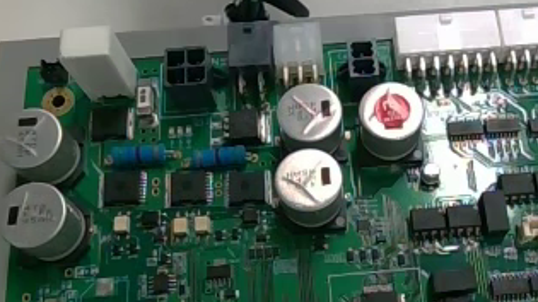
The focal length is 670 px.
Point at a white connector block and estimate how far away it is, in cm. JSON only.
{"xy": [96, 63], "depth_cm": 18.2}
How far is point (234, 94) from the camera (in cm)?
20.0
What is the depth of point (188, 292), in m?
0.178
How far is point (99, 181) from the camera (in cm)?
19.0
